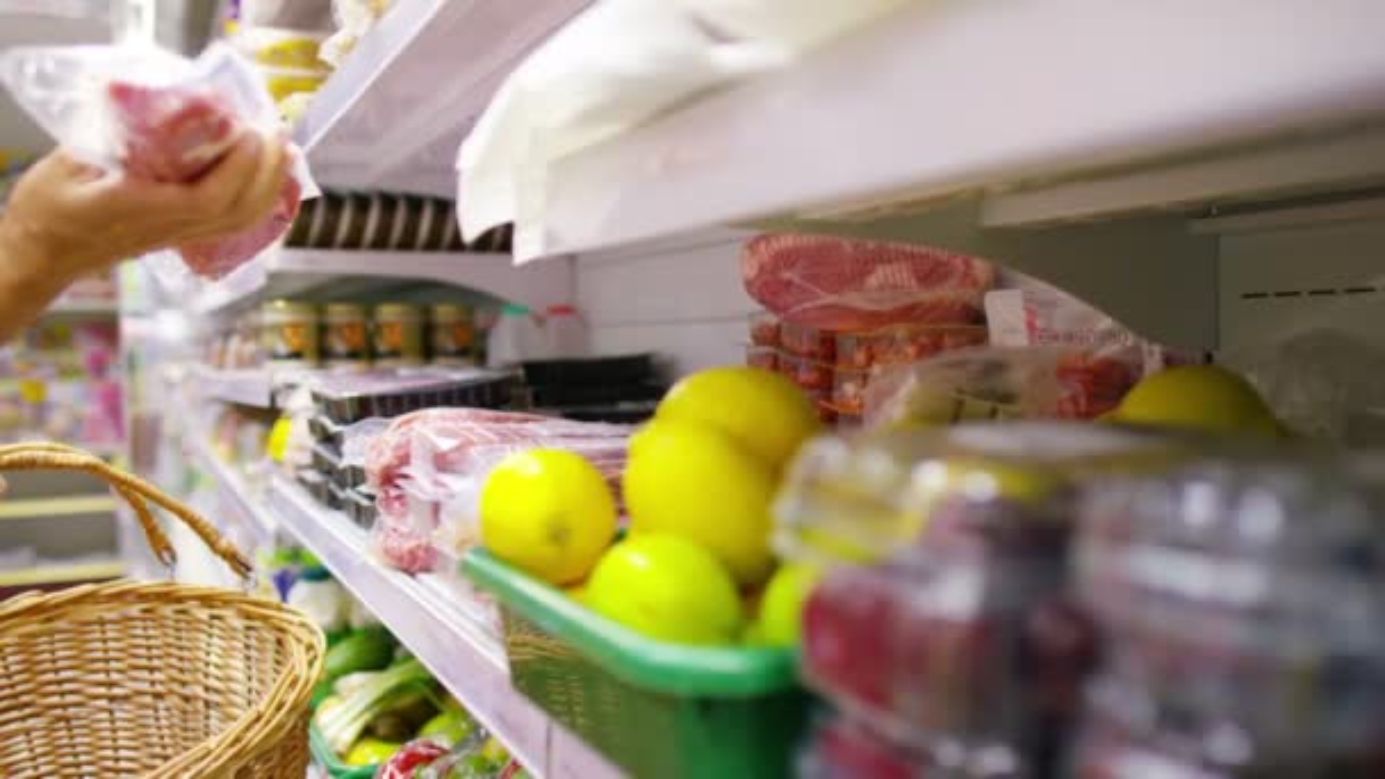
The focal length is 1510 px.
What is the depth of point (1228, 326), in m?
0.98
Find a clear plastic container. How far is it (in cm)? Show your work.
Location: (935, 468)
Edges: (775, 513), (1181, 440)
Span in the image = sqrt((1181 - 775)^2 + (513 - 440)^2) = 413 px
Physical span: about 16.8 cm
Depth = focal length * physical span / span in the image = 1510 * 16.8 / 413 = 61.4 cm
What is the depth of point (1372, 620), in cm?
53.4
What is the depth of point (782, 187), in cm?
66.9
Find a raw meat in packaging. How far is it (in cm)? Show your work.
Location: (996, 386)
Edges: (864, 397), (1133, 376)
Span in the image = sqrt((1133 - 864)^2 + (397 - 376)^2) = 270 px
Physical span: about 15.6 cm
Depth = focal length * physical span / span in the image = 1510 * 15.6 / 270 = 87.2 cm
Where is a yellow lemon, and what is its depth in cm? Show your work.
Location: (1197, 402)
Edges: (1126, 397), (1272, 413)
Span in the image = sqrt((1272 - 1126)^2 + (413 - 397)^2) = 147 px
Physical span: about 7.3 cm
Depth = focal length * physical span / span in the image = 1510 * 7.3 / 147 = 75.0 cm
